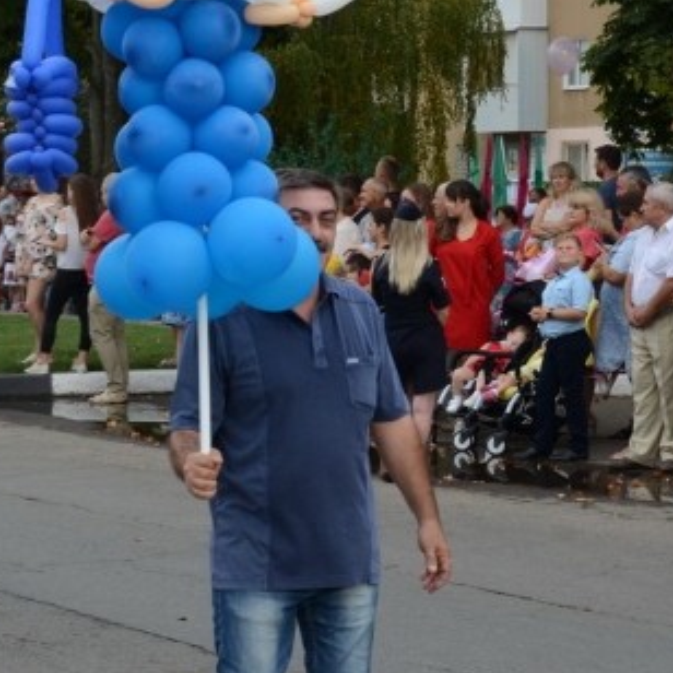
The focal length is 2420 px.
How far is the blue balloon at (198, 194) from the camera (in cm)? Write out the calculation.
Opposite edges: (194, 151), (195, 227)
Physical span ≈ 18.8 cm
Apparent span = √((195 − 194)² + (227 − 151)²) = 76 px
Depth = focal length × physical span ÷ apparent span = 2420 × 18.8 ÷ 76 = 598.6 cm
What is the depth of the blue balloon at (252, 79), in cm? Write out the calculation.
Opposite edges: (250, 51), (250, 114)
Physical span ≈ 16.1 cm
Apparent span = 114 − 51 = 63 px
Depth = focal length × physical span ÷ apparent span = 2420 × 16.1 ÷ 63 = 618.4 cm
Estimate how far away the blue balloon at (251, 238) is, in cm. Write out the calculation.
Opposite edges: (250, 197), (250, 289)
Physical span ≈ 22.0 cm
Apparent span = 289 − 197 = 92 px
Depth = focal length × physical span ÷ apparent span = 2420 × 22.0 ÷ 92 = 578.7 cm
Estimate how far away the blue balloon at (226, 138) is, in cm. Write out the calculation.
Opposite edges: (200, 123), (255, 157)
Physical span ≈ 16.5 cm
Apparent span = √((255 − 200)² + (157 − 123)²) = 65 px
Depth = focal length × physical span ÷ apparent span = 2420 × 16.5 ÷ 65 = 614.3 cm
